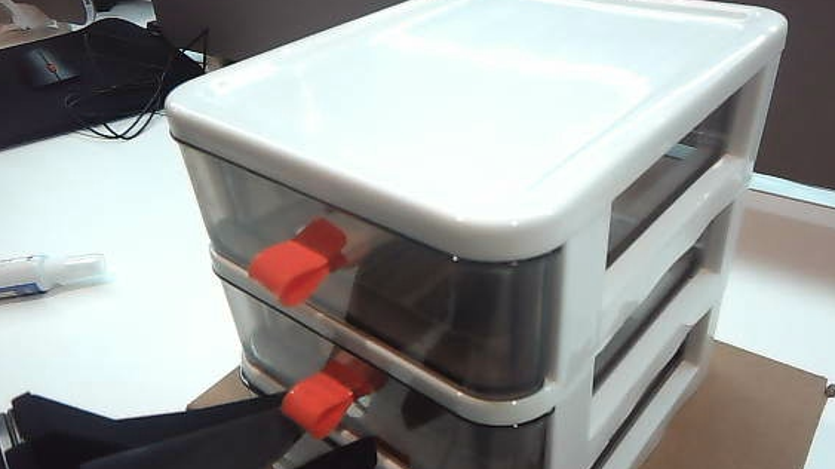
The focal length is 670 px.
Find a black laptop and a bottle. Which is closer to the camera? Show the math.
Black laptop: pixel (70, 64), depth ≈ 91.3 cm
Bottle: pixel (31, 275), depth ≈ 53.8 cm
Depths: 53.8 < 91.3
Closer to the camera: bottle
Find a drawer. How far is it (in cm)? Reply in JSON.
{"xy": [484, 89], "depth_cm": 19.5}
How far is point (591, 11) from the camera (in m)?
0.252
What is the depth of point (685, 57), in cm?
20.5
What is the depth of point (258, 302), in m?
0.224
